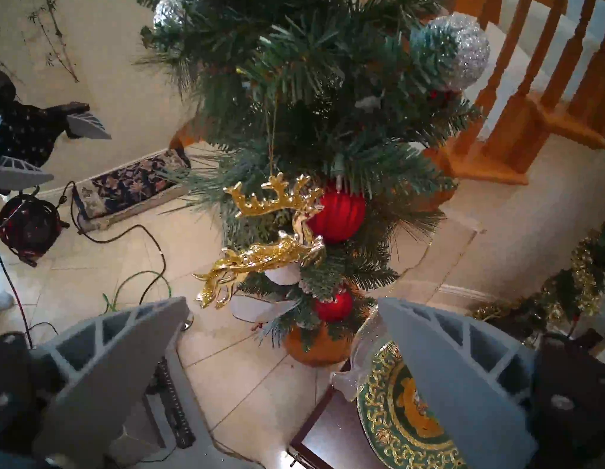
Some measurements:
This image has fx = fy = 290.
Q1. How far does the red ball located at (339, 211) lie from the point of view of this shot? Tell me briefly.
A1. 27.2 cm or so.

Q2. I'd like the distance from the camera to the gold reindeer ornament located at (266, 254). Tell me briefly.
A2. About 25.4 cm.

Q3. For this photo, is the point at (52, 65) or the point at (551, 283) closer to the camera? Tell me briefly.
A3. The point at (551, 283) is in front.

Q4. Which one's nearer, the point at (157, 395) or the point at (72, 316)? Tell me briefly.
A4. That would be the point at (157, 395).

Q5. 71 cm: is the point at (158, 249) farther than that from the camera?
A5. Yes

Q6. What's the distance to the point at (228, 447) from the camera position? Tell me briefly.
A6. About 93.0 cm.

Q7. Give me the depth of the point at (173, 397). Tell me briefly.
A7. Around 90.8 cm.

